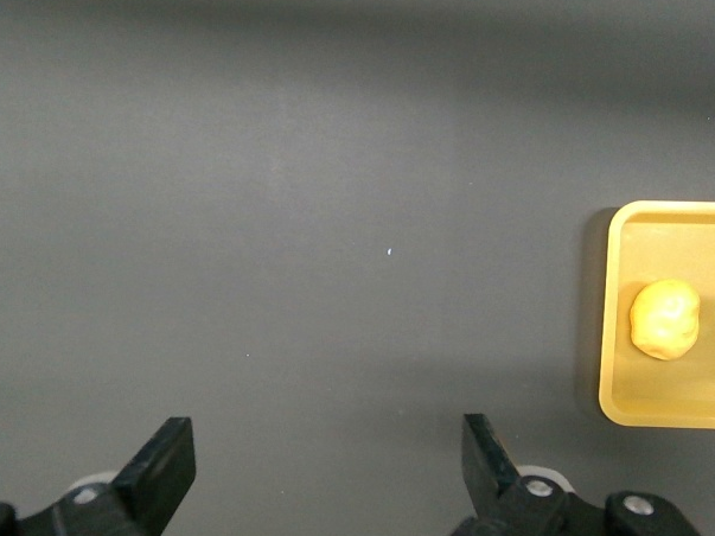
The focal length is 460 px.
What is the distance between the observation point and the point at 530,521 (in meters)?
0.093

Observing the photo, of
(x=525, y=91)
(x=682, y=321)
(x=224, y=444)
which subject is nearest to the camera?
(x=682, y=321)

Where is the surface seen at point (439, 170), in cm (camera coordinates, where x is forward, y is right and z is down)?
(55.5, 9.9, -11.8)

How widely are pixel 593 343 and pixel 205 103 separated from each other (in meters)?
0.557

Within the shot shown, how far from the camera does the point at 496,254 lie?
1.829ft

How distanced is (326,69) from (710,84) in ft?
1.489

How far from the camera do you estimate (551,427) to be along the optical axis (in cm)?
56.6

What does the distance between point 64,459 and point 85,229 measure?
0.986 feet

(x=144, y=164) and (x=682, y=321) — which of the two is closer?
(x=682, y=321)

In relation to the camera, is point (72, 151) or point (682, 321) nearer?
point (682, 321)

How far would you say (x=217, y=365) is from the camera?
57.7cm

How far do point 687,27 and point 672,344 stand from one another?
0.369 meters

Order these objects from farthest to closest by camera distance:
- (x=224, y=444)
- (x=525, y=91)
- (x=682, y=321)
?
1. (x=224, y=444)
2. (x=525, y=91)
3. (x=682, y=321)

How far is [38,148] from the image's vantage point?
57.0 centimetres

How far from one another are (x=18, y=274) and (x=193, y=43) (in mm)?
366

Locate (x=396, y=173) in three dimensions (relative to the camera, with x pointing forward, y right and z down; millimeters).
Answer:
(556, 47, -114)

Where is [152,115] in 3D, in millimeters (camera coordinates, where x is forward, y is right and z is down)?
(563, -252, -187)

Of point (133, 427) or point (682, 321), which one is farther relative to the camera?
point (133, 427)

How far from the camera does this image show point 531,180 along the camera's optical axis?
551mm

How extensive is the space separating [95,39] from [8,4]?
0.370 feet

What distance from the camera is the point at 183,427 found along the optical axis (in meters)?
0.143

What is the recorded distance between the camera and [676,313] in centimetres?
50.1

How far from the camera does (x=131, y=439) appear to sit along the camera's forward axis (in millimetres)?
586
